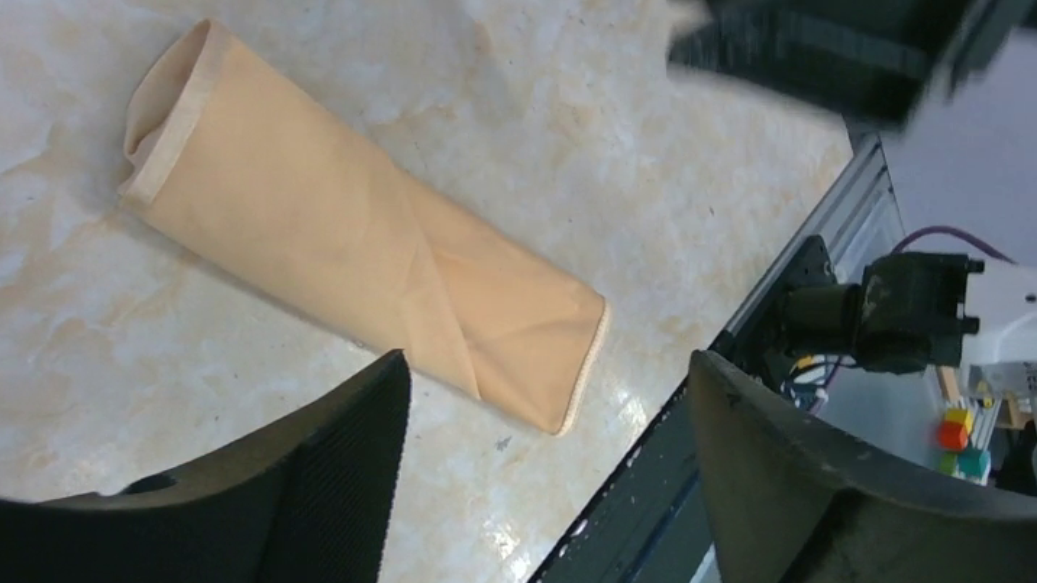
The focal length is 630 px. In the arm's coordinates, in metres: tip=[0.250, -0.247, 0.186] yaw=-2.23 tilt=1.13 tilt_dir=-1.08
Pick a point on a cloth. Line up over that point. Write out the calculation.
Cloth: at (264, 185)
Going straight down, the gripper lands at: (295, 360)
Error right in the image ≈ -0.025 m
Error up in the image ≈ 0.069 m
Image right, in the arm's axes = (cos(yaw), sin(yaw)) = (cos(-2.23), sin(-2.23)) = (-0.612, -0.790)
Image up, in the arm's axes = (-sin(yaw), cos(yaw)) = (0.790, -0.612)
Move = error right × image right + error up × image up = -0.025 × (-0.612, -0.790) + 0.069 × (0.790, -0.612) = (0.070, -0.022) m
Goal = tip + move = (0.250, -0.247) + (0.070, -0.022) = (0.320, -0.269) m
Distance to move = √(0.070² + (-0.022)²) = 0.073 m
Lined up before moving (within 0.02 m)? 0.073 ≥ 0.02, so no
